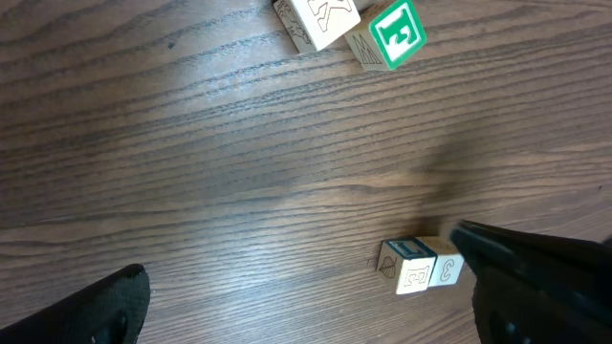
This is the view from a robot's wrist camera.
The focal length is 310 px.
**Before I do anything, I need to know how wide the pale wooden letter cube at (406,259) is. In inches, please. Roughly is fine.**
2 inches

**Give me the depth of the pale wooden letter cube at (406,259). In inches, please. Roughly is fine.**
9 inches

